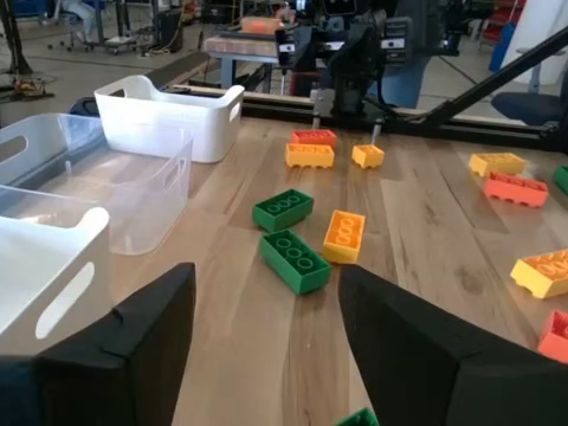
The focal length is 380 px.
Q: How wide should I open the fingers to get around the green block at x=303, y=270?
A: Around 35 millimeters.
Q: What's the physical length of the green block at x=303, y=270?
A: Around 69 millimeters.
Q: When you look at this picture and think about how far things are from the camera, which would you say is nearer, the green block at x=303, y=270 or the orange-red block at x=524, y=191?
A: The green block.
